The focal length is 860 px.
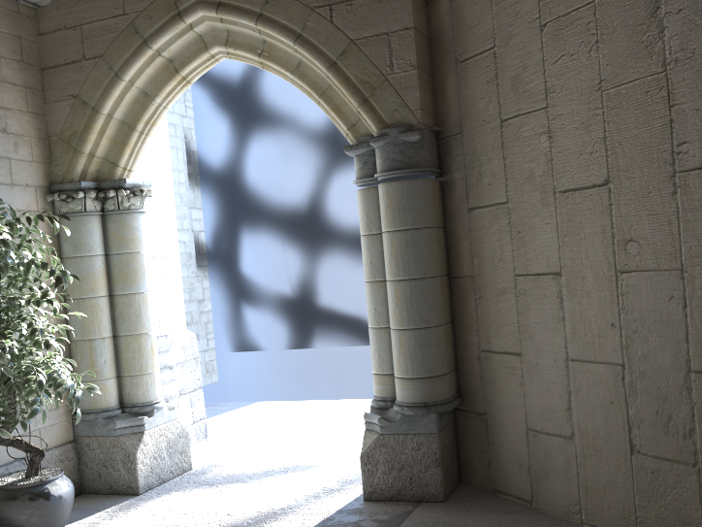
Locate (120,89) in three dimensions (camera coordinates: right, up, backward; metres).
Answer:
(-1.24, 0.93, -4.60)

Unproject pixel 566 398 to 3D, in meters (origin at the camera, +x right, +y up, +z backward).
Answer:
(0.88, -0.56, -3.57)

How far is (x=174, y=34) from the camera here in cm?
449

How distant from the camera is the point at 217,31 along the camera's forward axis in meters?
4.53

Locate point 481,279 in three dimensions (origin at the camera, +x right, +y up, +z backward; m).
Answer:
(0.61, -0.07, -4.06)

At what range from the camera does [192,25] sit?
448 cm

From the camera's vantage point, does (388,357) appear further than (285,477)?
No

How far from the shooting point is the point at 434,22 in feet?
14.0

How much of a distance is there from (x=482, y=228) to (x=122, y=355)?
2.14 metres

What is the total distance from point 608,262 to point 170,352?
3.27 metres

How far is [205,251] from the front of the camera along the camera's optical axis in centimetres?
653

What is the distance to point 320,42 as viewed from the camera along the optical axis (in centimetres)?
418

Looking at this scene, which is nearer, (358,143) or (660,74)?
(660,74)

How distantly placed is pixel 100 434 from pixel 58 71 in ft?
6.60

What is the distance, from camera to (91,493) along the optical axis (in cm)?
466

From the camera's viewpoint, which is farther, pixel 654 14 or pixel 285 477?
pixel 285 477

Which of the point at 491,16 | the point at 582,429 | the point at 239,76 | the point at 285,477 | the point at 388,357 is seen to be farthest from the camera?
the point at 239,76

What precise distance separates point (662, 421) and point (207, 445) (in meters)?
3.46

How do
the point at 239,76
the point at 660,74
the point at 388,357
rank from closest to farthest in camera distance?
1. the point at 660,74
2. the point at 388,357
3. the point at 239,76

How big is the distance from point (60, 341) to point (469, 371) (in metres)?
1.92

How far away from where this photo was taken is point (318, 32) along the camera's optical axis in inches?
165

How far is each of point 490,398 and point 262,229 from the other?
2.79 m

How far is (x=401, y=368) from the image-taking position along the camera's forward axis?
407cm
